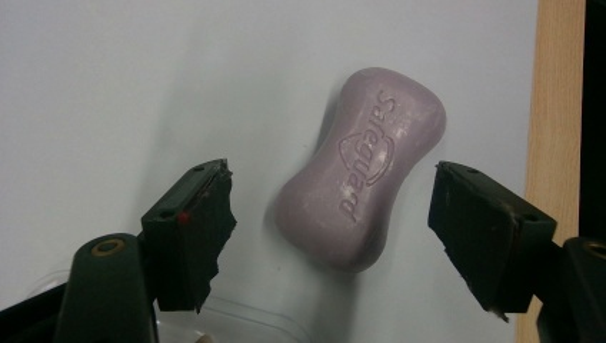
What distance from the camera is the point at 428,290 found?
0.147m

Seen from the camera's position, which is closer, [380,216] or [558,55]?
[380,216]

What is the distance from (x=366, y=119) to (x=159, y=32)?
137 mm

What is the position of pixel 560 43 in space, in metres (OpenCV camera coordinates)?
(0.154, -0.077, 0.184)

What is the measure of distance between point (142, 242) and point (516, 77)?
19.3cm

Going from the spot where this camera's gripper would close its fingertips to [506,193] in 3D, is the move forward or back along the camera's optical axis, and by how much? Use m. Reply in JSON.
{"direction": "back", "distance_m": 0.037}

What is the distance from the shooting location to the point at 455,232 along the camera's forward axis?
0.283 feet

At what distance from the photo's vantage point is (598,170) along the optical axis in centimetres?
17.0

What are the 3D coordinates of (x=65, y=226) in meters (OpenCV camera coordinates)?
(-0.125, 0.029, 0.161)

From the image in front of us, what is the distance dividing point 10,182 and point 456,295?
0.238 m

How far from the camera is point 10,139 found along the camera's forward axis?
17.3cm

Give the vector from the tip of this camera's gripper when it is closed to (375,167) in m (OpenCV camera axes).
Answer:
(0.020, -0.009, 0.016)

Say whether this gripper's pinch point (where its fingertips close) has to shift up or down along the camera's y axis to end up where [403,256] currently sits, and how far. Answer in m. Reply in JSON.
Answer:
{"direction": "down", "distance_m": 0.034}

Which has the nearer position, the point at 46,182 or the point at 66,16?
the point at 46,182

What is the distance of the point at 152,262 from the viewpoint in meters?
0.069

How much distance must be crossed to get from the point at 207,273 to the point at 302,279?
0.078 meters

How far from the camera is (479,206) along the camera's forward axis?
0.077 metres

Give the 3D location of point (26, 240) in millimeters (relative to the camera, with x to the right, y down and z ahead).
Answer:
(-144, 36, 160)

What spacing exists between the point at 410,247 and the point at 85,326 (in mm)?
136

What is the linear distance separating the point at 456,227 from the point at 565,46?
17.6 cm

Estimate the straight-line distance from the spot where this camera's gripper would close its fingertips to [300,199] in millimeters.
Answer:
20

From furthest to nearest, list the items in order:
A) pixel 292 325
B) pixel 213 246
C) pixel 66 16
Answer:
1. pixel 66 16
2. pixel 292 325
3. pixel 213 246

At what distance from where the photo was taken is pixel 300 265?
5.98 inches

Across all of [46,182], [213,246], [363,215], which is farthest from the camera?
[46,182]

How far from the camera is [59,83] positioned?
178 millimetres

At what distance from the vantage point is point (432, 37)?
174mm
